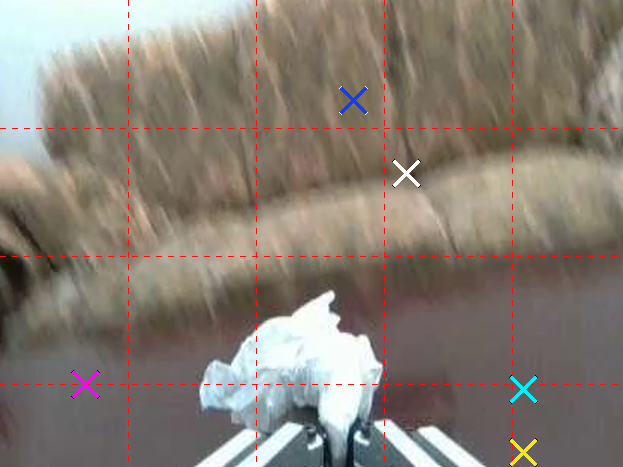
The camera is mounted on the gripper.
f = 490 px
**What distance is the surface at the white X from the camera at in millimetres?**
1604 millimetres.

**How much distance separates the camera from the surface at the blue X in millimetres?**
1622 millimetres.

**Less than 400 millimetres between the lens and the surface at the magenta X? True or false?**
False.

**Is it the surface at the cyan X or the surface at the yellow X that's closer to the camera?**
The surface at the yellow X.

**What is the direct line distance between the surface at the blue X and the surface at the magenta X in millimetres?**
1166 millimetres.

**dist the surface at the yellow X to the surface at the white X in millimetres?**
1269 millimetres.

